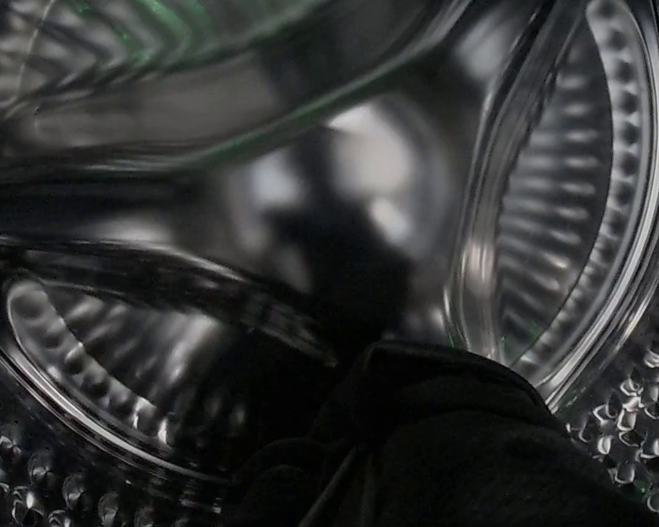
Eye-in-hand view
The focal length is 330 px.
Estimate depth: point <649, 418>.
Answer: 14.9 centimeters
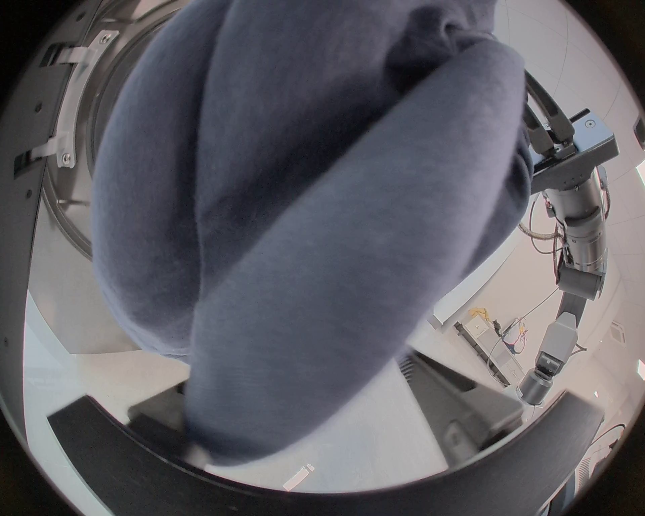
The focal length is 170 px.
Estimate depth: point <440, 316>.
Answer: 146.9 centimeters
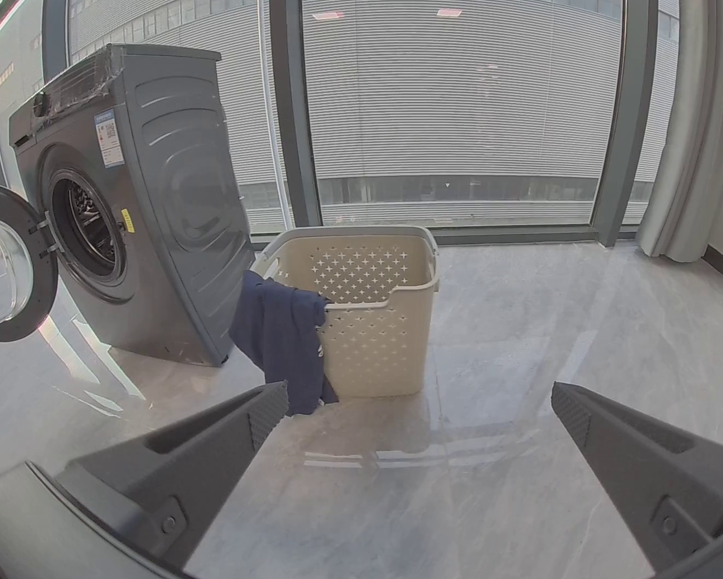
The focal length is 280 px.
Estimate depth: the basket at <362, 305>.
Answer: 51.1 centimeters
